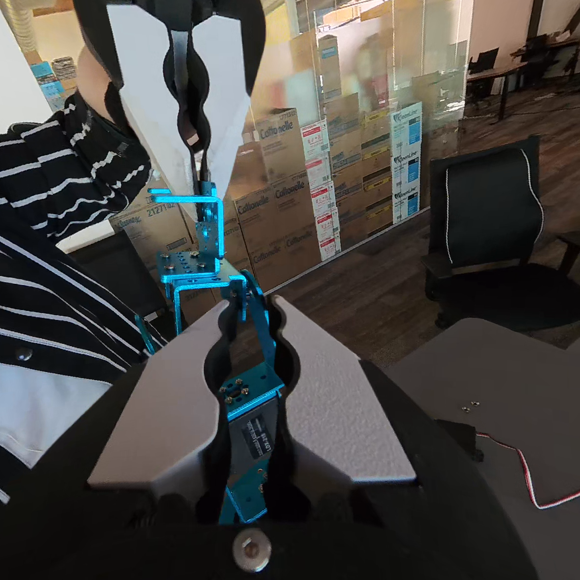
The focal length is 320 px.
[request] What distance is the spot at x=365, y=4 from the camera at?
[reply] About 2.64 metres
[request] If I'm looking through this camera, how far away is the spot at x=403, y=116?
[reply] About 3.19 metres
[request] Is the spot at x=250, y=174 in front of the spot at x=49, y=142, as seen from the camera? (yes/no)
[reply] No
